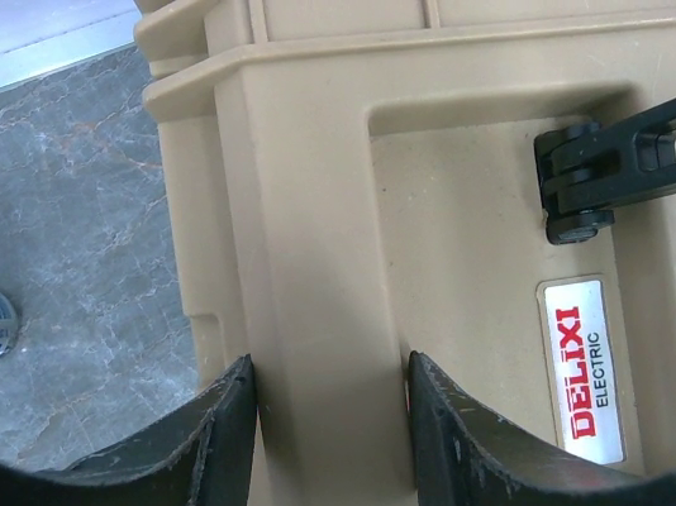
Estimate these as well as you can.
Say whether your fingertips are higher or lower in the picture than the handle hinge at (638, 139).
Lower
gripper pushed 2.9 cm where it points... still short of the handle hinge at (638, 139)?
Yes
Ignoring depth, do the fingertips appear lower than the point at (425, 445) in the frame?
No
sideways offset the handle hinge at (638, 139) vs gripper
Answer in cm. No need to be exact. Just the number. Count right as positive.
8
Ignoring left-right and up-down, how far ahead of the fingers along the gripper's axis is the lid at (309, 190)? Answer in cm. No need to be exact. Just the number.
3
